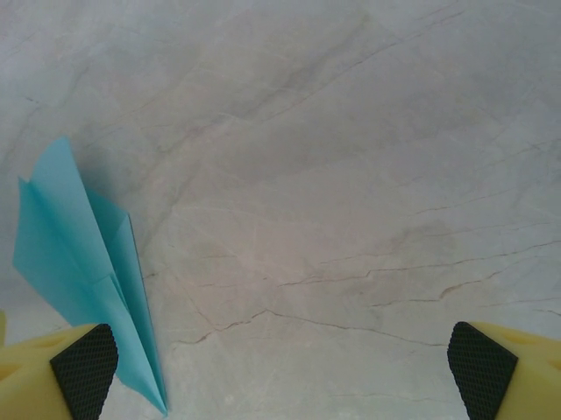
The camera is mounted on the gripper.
1. Find out if point 199,14 is farther than 12cm from the camera
Return a boolean.
true
2. Could you check which is nearer to the camera, point 529,228 or point 319,190?
point 529,228
3. Report the depth value at point 148,336. (Unit: centimeters) A rough figure will do.
22
4. What's the front-to-back distance from point 395,158 to point 156,17, relative to the camera? (Unit: centimeters) A rough figure will do.
7
5. What's the range from the camera to point 332,200? (Unit: centimeters) A rough figure will do.
19
